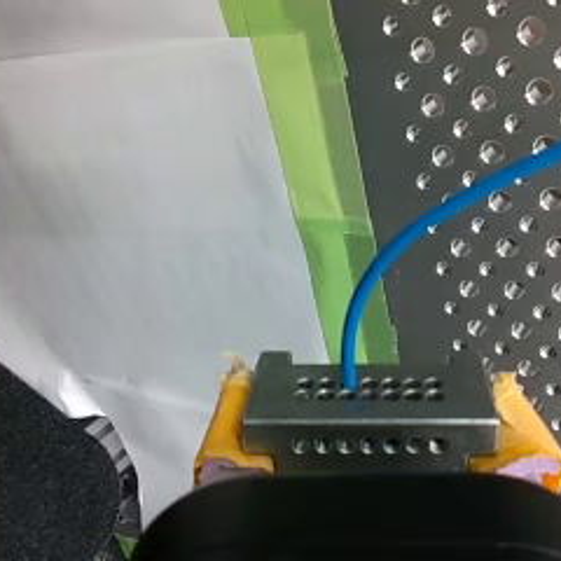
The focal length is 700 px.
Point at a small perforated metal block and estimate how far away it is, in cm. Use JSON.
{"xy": [410, 424], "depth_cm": 11.9}
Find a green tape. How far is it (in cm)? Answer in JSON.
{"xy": [288, 29], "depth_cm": 27.4}
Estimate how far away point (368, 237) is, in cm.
31.1
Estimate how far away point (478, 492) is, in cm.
8.0
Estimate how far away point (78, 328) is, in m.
0.510
